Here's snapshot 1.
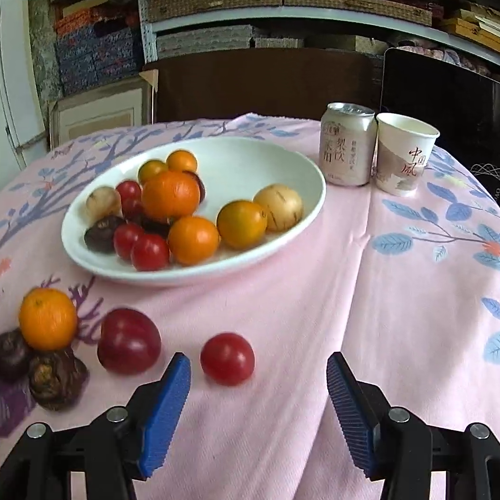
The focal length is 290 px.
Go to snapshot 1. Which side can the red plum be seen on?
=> left
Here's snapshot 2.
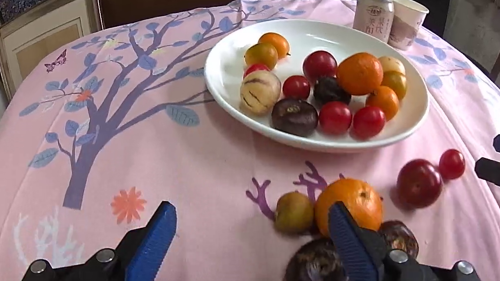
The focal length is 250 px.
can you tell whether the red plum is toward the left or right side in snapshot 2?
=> right
